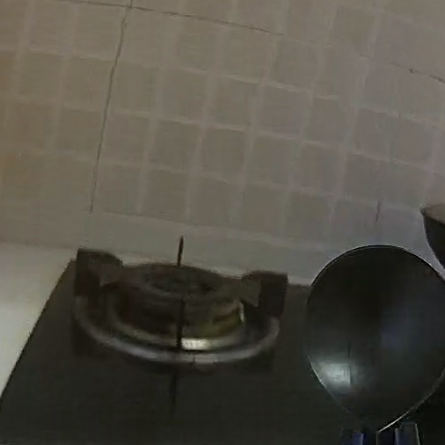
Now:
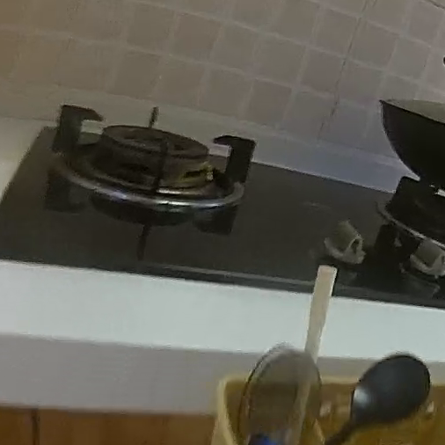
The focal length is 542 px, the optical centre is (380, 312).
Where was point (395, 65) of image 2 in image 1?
[437, 161]
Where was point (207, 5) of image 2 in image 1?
[232, 117]
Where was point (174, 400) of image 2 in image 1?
out of view
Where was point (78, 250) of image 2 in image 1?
[95, 431]
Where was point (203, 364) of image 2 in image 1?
out of view
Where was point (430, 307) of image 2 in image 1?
out of view
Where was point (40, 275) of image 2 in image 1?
out of view
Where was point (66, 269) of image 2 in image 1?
out of view
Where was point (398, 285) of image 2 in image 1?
out of view
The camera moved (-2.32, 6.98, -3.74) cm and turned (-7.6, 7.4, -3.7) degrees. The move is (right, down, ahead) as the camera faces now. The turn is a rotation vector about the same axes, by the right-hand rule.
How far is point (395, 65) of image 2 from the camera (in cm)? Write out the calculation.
In image 1: (437, 161)
Lens distortion: too large to triangulate
Estimated depth ≈ 88.9 cm
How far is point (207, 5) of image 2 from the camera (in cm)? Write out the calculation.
In image 1: (232, 117)
Lens distortion: too large to triangulate
Estimated depth ≈ 69.7 cm
